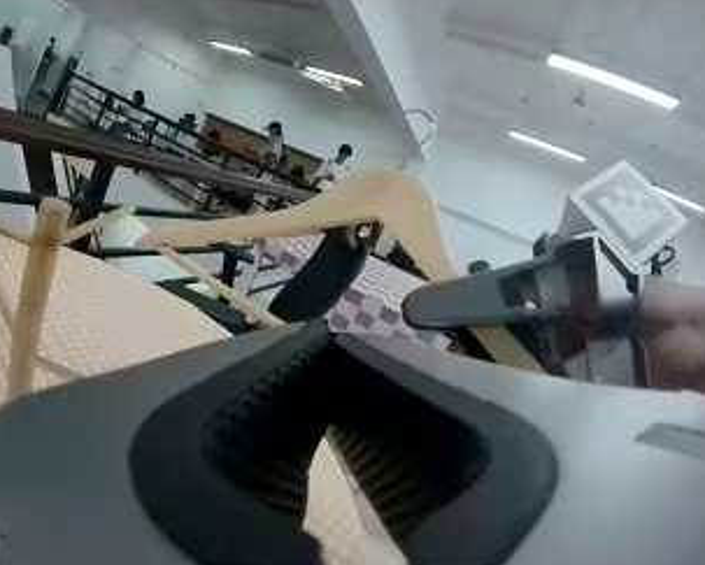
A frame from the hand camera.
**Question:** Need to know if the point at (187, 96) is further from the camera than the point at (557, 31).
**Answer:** yes

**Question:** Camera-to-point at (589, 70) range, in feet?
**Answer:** about 7.9 feet

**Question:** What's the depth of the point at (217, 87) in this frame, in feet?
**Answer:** about 21.7 feet

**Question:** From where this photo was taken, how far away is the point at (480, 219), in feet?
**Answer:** about 22.0 feet

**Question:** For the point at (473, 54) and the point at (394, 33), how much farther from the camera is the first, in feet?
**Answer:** about 5.6 feet

